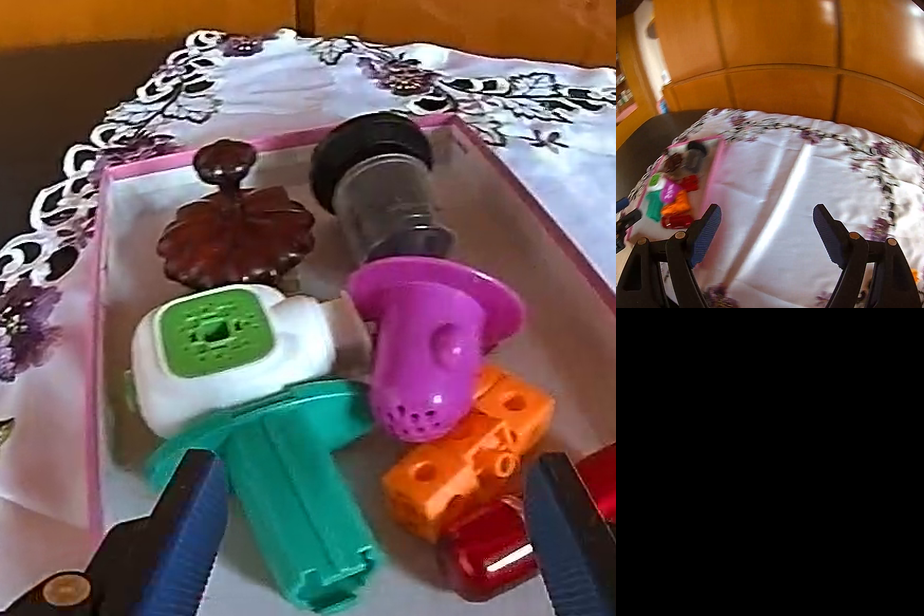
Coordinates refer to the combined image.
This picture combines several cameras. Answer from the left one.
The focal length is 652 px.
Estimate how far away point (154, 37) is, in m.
0.544
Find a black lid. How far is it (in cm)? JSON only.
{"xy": [368, 141], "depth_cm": 26.8}
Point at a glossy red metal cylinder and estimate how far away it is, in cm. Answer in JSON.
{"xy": [489, 553], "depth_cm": 16.5}
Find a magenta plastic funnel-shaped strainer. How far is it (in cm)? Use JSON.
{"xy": [426, 347], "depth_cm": 18.6}
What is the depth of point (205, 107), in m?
0.401
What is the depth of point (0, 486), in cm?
19.6
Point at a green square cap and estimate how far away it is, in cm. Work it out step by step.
Pixel: (221, 358)
Edges: (160, 349), (266, 315)
Size in pixels = sqrt((266 - 160)**2 + (349 - 315)**2) = 111 px
Physical size ~ 3.5 cm
Depth = focal length * physical size / size in pixels = 652 * 3.5 / 111 = 20.6 cm
